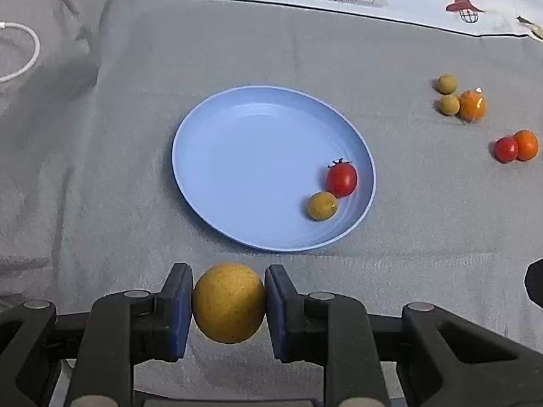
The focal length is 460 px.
In a horizontally mirrored copy of this shot, the small yellow fruit at pixel 228,295 sits on which side of the red tomato at pixel 341,179, left or right? right
If a waterline drawn on the image rose steadily from its bottom edge, which of the red tomato at pixel 341,179 or the small yellow fruit at pixel 228,295 would it reach last? the red tomato
Suppose the small yellow fruit at pixel 228,295 got nudged directly away from the red tomato at pixel 341,179. Would it move to the left or right in the image? left
Which direction should the small yellow fruit at pixel 228,295 be pushed, away from the camera or toward the camera, so it ends up the same distance from the lens as the red tomato at pixel 341,179? away from the camera
If a cord tied at the lens exactly reached the small yellow fruit at pixel 228,295, would it be too short for the red tomato at pixel 341,179? yes
A graduated filter darkens the photo progressively toward its bottom edge. Which of the red tomato at pixel 341,179 or the small yellow fruit at pixel 228,295 gets darkened more? the small yellow fruit
